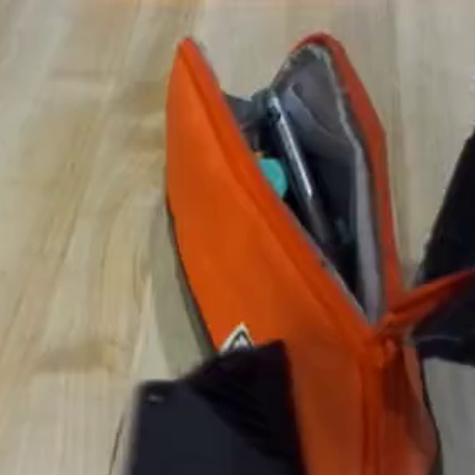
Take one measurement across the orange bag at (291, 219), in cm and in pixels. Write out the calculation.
Physical size: about 20.1 cm
Edge pixels: (189, 40), (434, 469)
Apparent size = sqrt((434 - 189)^2 + (469 - 40)^2) = 494 px
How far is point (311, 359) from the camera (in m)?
0.206
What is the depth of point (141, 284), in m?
0.317
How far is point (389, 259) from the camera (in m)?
0.213
